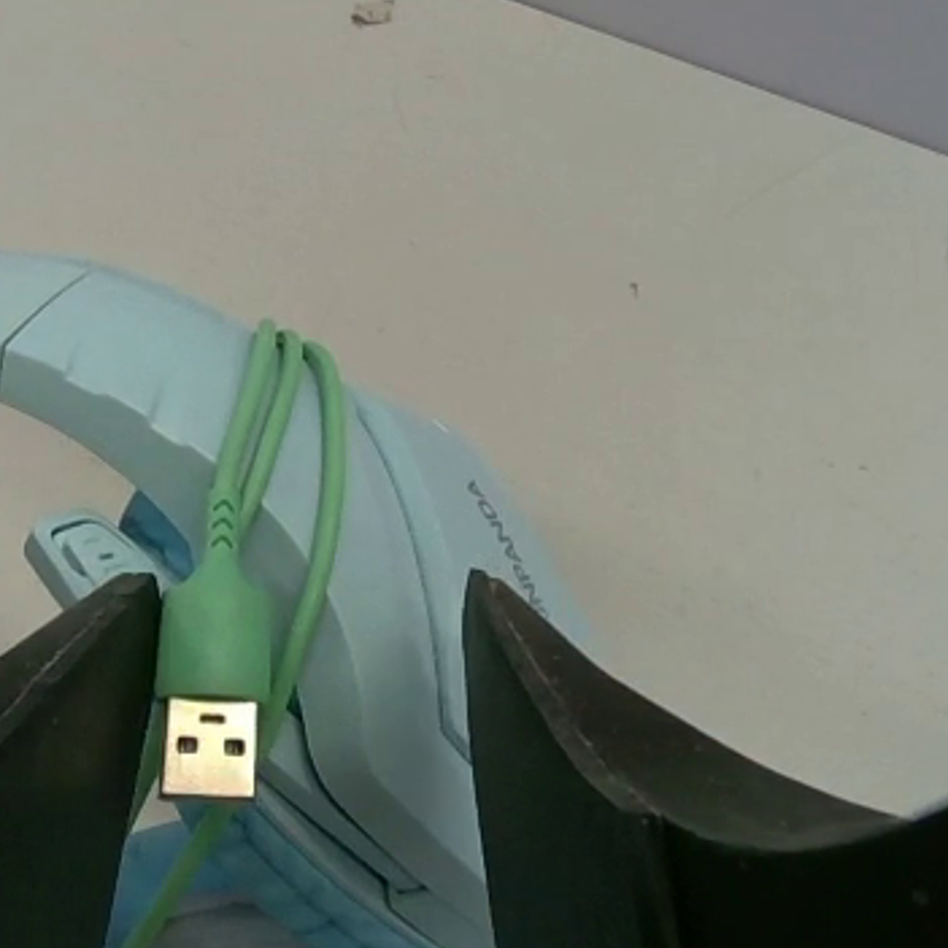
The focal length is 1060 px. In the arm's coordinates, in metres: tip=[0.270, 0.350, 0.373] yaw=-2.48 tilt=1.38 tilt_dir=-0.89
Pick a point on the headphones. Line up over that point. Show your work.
Headphones: at (360, 514)
Going straight down, the gripper lands at: (313, 618)
Gap right in the image: about 0.007 m
Gap up in the image: about 0.019 m
Image right, in the arm's axes = (cos(yaw), sin(yaw)) = (cos(-2.48), sin(-2.48)) = (-0.789, -0.614)
Image up, in the arm's axes = (-sin(yaw), cos(yaw)) = (0.614, -0.789)
Move = gap right * image right + gap up * image up = 0.007 * (-0.789, -0.614) + 0.019 * (0.614, -0.789) = (0.006, -0.019) m
Target = tip + move = (0.270, 0.350) + (0.006, -0.019) = (0.276, 0.331) m
Length of the move = sqrt(0.006^2 + (-0.019)^2) = 0.01992 m
Lined up already (within 0.02 m)? 0.01992 < 0.02, so yes
